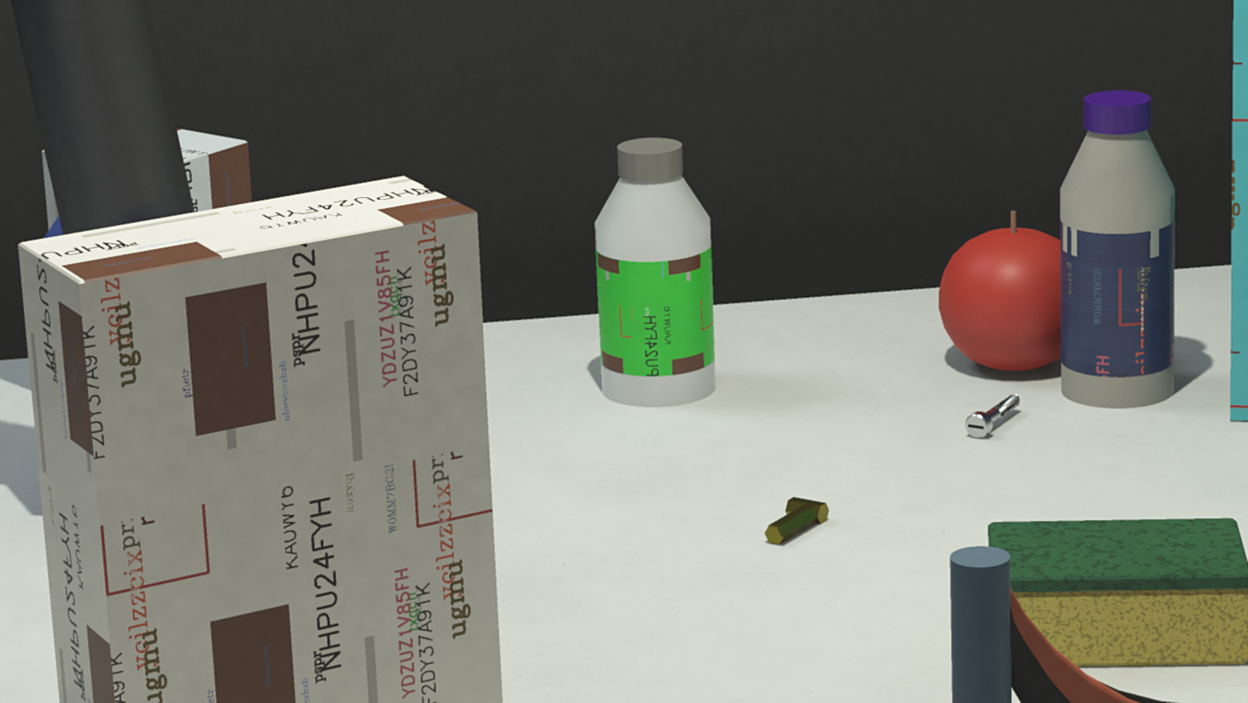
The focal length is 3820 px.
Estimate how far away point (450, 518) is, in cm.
137.4
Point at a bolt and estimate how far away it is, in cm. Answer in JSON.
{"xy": [985, 420], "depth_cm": 171.0}
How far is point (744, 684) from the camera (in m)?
1.452
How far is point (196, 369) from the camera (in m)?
1.310
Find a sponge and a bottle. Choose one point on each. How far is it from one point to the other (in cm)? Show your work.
Sponge: pixel (1132, 588), depth: about 144.3 cm
Bottle: pixel (1117, 260), depth: about 172.6 cm
Difference across the image: about 13.4 cm
Depth difference = 172.6 - 144.3 = 28.3 cm
Total distance = sqrt(difference across the image^2 + depth difference^2) = sqrt(13.4^2 + 28.3^2) = 31.3 cm
